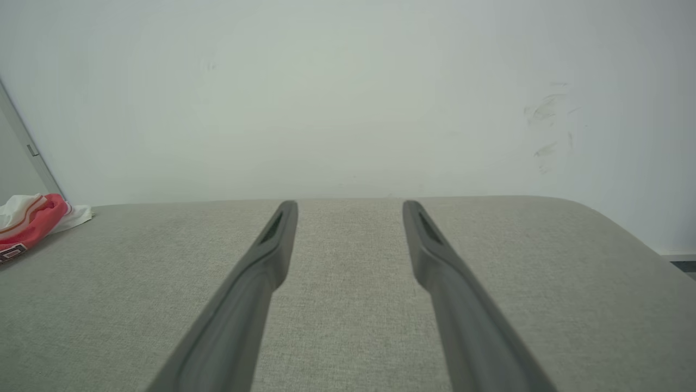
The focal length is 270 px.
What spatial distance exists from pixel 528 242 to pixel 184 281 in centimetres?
42.8

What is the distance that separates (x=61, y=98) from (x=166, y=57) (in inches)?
14.53

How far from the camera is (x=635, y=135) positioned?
21.72 inches

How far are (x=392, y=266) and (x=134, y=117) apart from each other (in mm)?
778

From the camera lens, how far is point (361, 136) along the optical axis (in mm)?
635

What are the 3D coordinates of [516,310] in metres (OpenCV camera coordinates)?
(0.161, 0.111, 0.246)

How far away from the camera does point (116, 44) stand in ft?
1.99

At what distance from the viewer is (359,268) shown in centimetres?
30.5

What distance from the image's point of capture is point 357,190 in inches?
27.45

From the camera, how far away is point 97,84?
655 mm

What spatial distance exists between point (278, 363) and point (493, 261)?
253 millimetres

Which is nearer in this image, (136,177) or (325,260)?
(325,260)

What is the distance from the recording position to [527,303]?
252 millimetres

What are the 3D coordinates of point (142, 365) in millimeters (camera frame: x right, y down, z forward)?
(-178, 151, 220)

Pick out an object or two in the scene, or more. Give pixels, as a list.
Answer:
- garment (29,221)

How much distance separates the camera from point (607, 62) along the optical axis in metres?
0.51

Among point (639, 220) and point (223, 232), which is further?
point (639, 220)

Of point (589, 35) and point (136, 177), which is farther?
point (136, 177)
